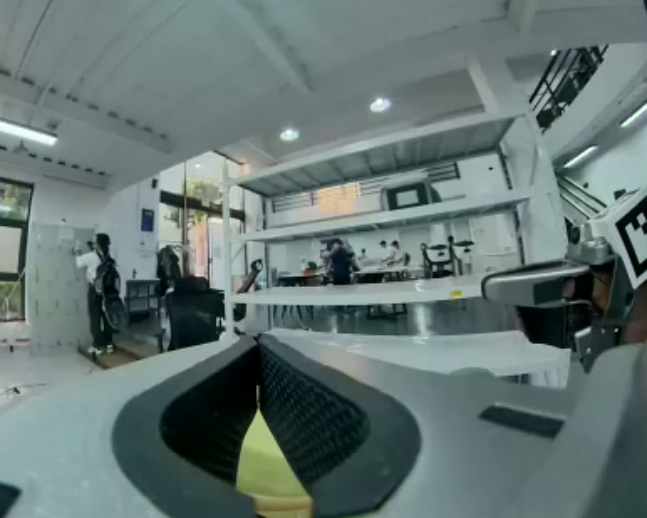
Please report the distance between the lens and pixel (x=118, y=77). I'd say 1.31 meters.
In this picture, how far from the camera is pixel (x=277, y=4)? 1.14 meters from the camera.
How far is pixel (x=71, y=181) from me, looking through this camera? Around 2.55 meters.
I'm checking: pixel (x=215, y=74) further than 0.88 meters from the camera? Yes.
What is the true 3D distance from pixel (x=118, y=77) to pixel (x=71, y=181)? It's about 2.56 meters.
What is the distance between the camera and pixel (x=146, y=44)? Estimated at 1.11 meters.
